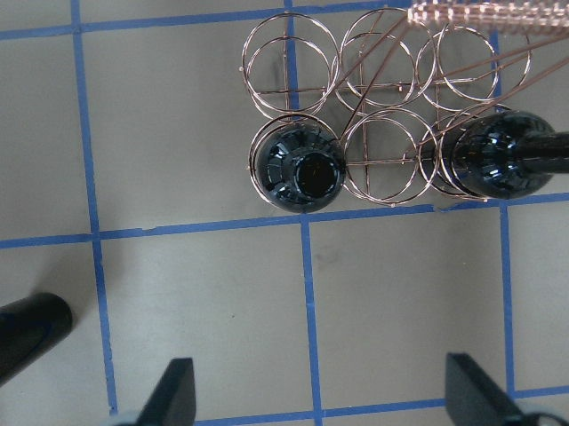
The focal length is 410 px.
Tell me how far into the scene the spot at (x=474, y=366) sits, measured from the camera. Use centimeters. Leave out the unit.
13.1
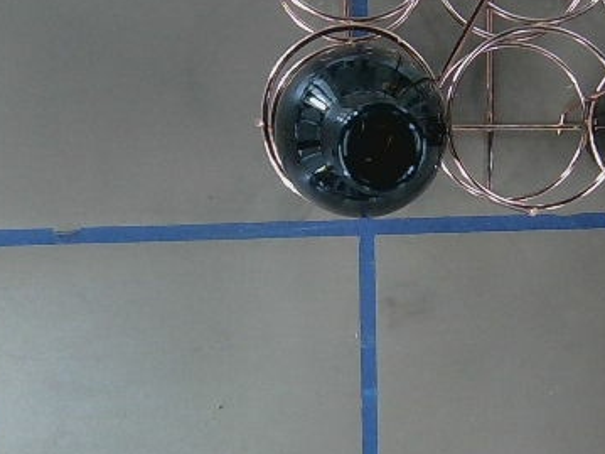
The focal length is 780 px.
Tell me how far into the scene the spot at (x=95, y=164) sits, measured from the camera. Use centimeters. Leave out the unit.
48.3
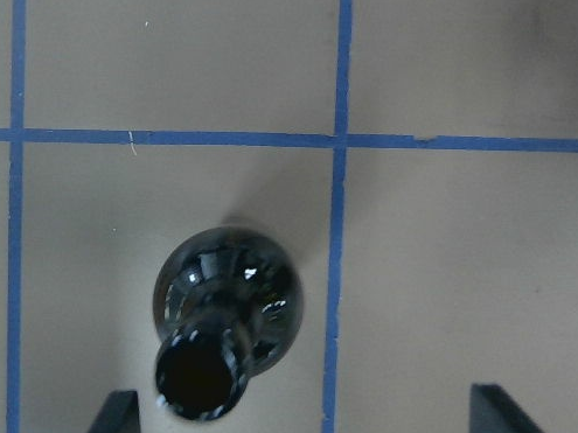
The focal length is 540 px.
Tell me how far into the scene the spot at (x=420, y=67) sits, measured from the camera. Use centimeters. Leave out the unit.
40.1
